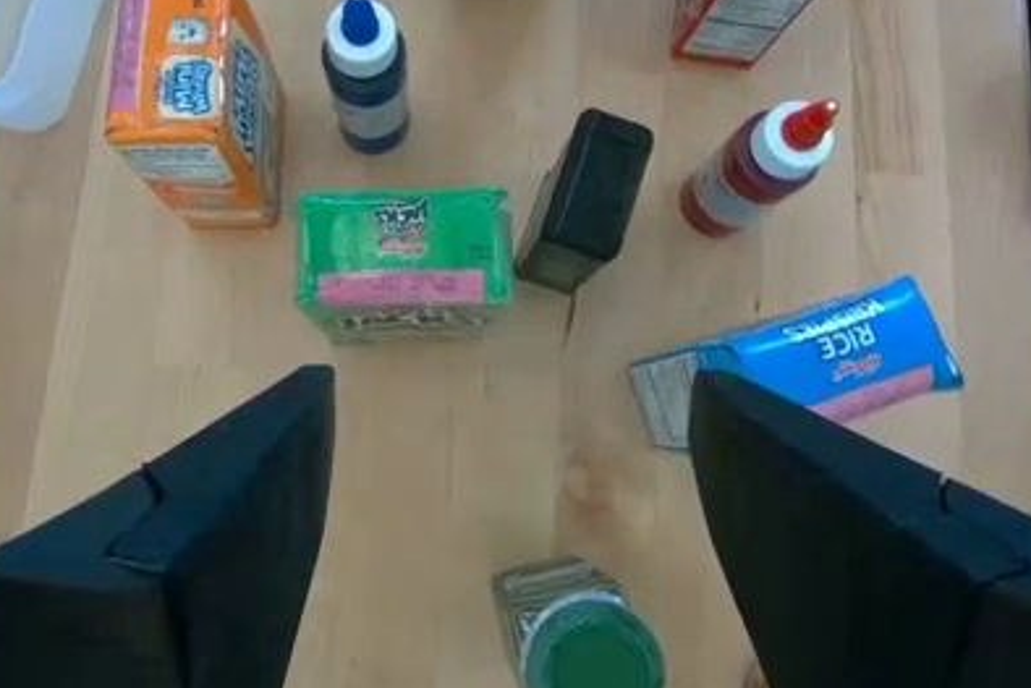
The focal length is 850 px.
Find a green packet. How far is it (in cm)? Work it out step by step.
Pixel: (404, 262)
Opposite edges: (298, 266), (510, 262)
Apparent size = √((510 − 298)² + (266 − 262)²) = 212 px
Physical size ≈ 7.0 cm
Depth = focal length × physical size ÷ apparent size = 850 × 7.0 ÷ 212 = 28.1 cm
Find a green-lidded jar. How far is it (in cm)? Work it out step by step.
Pixel: (584, 650)
Opposite edges: (513, 660), (648, 628)
Apparent size = √((648 − 513)² + (660 − 628)²) = 139 px
Physical size ≈ 4.4 cm
Depth = focal length × physical size ÷ apparent size = 850 × 4.4 ÷ 139 = 26.9 cm
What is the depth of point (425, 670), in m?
0.365
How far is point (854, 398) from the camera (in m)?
0.266
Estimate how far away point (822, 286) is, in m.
0.405
